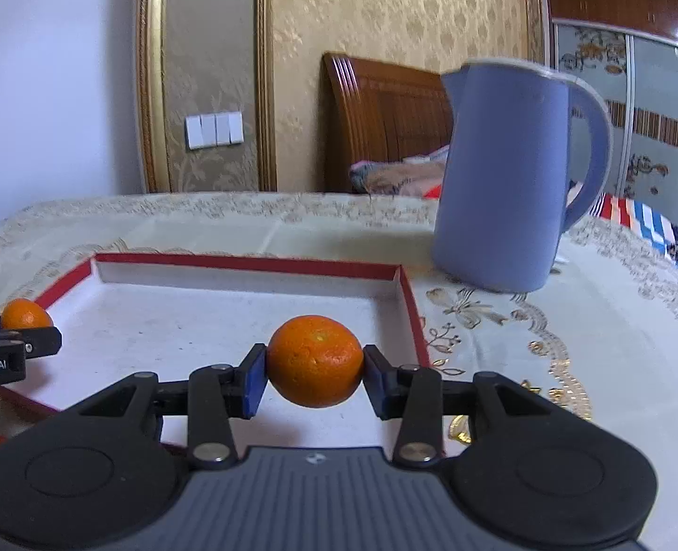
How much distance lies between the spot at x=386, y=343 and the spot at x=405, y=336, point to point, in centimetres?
It's about 1.6cm.
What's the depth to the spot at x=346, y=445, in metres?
0.183m.
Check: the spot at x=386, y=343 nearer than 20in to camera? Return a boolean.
true
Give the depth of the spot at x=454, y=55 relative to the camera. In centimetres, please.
Approximately 151.1cm.
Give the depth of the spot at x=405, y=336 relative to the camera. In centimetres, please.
Its depth is about 25.5cm.
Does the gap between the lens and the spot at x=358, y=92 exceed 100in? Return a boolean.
false
